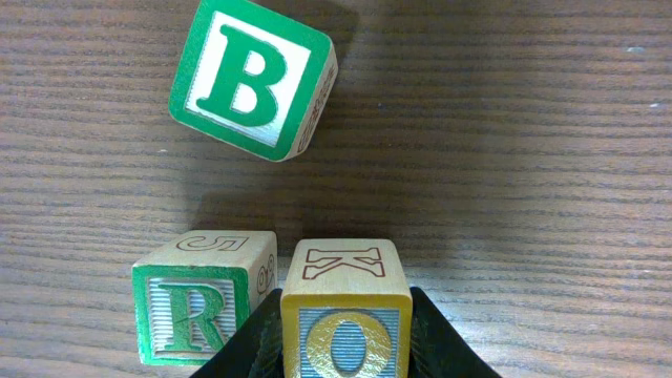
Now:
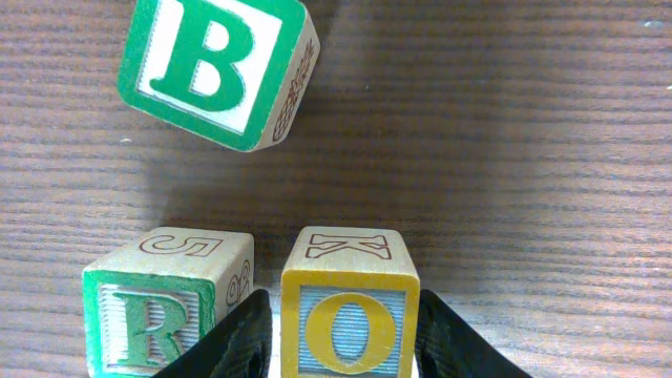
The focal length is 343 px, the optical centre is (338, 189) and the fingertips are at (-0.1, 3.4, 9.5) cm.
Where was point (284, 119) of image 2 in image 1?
[307, 132]
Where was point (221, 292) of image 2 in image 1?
[252, 280]
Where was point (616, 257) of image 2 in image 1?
[609, 260]
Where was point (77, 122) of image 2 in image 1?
[119, 135]
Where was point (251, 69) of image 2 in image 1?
[283, 91]
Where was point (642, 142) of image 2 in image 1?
[629, 154]
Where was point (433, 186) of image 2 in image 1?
[437, 193]
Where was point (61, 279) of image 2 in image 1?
[99, 277]
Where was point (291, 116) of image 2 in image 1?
[312, 129]
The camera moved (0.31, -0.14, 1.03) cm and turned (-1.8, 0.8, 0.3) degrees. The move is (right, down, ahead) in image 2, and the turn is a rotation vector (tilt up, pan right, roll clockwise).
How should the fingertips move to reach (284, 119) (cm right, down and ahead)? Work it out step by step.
In image 1: (307, 132)
Lens distortion: small
Without the rotation = (307, 132) rotated by (1.8, -0.8, -0.3) degrees = (302, 121)
Disparity in x = 302 - 284 = 18 px
Pixels from centre = 302 - 338 = -36 px
Depth = (focal length × move right - pixels from centre × move ahead) / disparity = (343 × 0.31 - (-36) × 1.03) / 18 = (106.33 - (-37.08)) / 18 = 143.41 / 18 = 8.0 cm
Right of the camera = (x - centre x) × depth / focal length = (284 - 338) × 8.0 / 343 = -1.3 cm
Down from the camera = (y - centre y) × depth / focal length = (119 - 189) × 8.0 / 343 = -1.6 cm
From the fingertips = (right, down, depth) - fingertips = (-1.3, -1.6, 8.0) - (-0.1, 3.4, 9.5) = (-1.2, -5.0, -1.5) cm
If I closed now, would that point be between the fingertips? no
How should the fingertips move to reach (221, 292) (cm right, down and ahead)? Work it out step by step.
In image 1: (252, 280)
Lens distortion: small
Without the rotation = (252, 280) rotated by (1.8, -0.8, -0.3) degrees = (248, 269)
Disparity in x = 248 - 221 = 27 px
Pixels from centre = 248 - 338 = -90 px
Depth = (focal length × move right - pixels from centre × move ahead) / disparity = (343 × 0.31 - (-90) × 1.03) / 27 = (106.33 - (-92.7)) / 27 = 199.03 / 27 = 7.4 cm
Right of the camera = (x - centre x) × depth / focal length = (221 - 338) × 7.4 / 343 = -2.5 cm
Down from the camera = (y - centre y) × depth / focal length = (292 - 189) × 7.4 / 343 = 2.2 cm
From the fingertips = (right, down, depth) - fingertips = (-2.5, 2.2, 7.4) - (-0.1, 3.4, 9.5) = (-2.4, -1.2, -2.1) cm
If I closed now, would that point be between the fingertips? no
